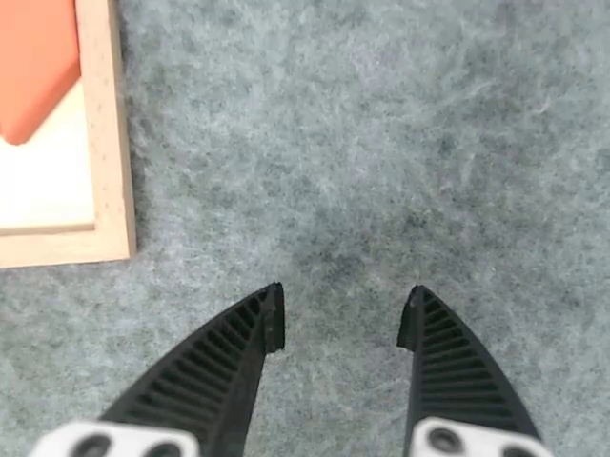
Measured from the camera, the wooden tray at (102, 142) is 132 millimetres away.
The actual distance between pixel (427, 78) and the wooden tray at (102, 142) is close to 108 millimetres.
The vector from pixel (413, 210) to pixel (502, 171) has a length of 35 millimetres.
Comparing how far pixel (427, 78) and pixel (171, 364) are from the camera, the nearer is pixel (171, 364).
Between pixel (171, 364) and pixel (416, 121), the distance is 109 millimetres.
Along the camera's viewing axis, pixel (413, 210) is 151 millimetres out.
